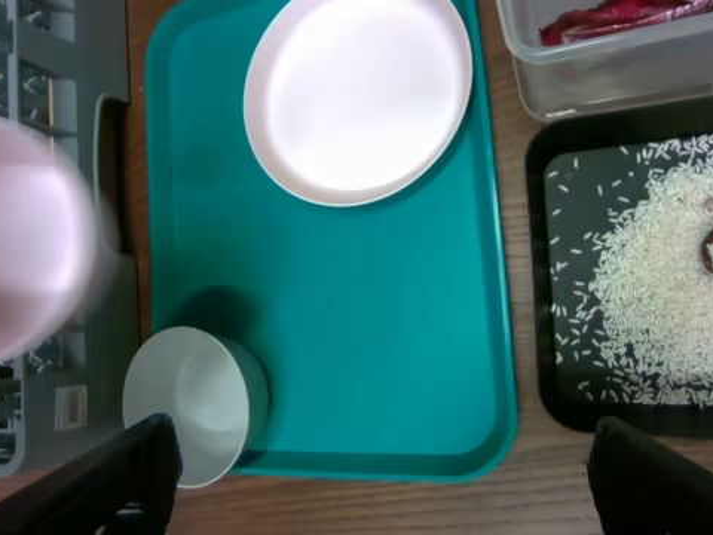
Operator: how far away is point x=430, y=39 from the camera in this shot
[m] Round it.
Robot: 0.36 m
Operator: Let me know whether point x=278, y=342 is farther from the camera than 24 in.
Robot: no
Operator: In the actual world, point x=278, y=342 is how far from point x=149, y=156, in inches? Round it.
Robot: 8 in
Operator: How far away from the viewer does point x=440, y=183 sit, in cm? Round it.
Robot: 35 cm
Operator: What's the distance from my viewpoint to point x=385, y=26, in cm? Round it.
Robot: 37 cm
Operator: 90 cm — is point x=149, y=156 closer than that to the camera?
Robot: yes
